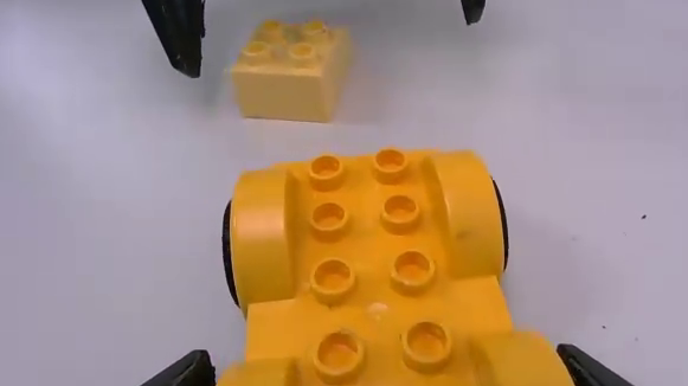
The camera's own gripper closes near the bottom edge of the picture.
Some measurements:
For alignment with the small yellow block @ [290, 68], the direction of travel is left.
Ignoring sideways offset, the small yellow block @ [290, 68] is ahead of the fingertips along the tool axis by 88 mm.
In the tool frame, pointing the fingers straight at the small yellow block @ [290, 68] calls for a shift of 31 mm to the left and 46 mm up.
